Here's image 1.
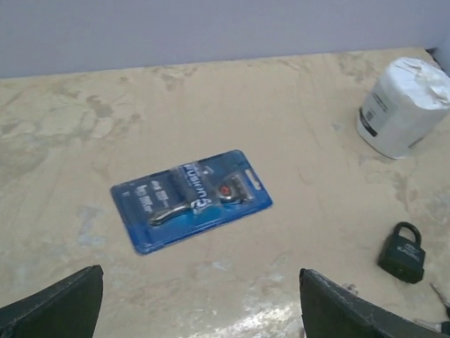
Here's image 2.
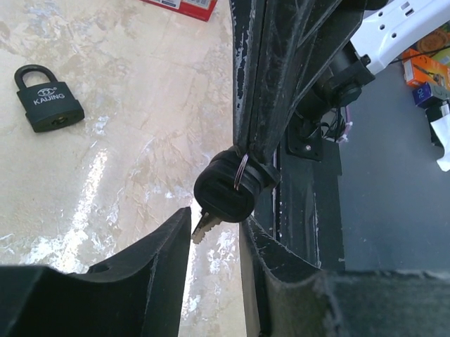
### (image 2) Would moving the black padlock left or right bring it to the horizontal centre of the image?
right

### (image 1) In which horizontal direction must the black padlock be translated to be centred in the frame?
left

